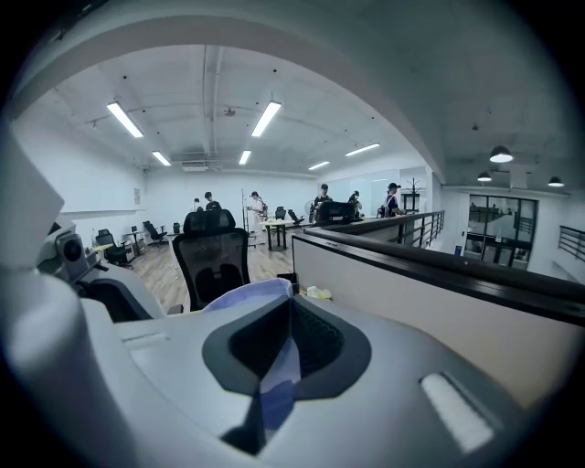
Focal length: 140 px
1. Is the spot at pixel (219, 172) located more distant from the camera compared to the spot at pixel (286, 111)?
yes
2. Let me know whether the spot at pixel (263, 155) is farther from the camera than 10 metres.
no
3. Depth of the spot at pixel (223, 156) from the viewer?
4.78 metres
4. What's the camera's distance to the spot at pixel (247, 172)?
5.51 metres
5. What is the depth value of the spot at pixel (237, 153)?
4.90 metres
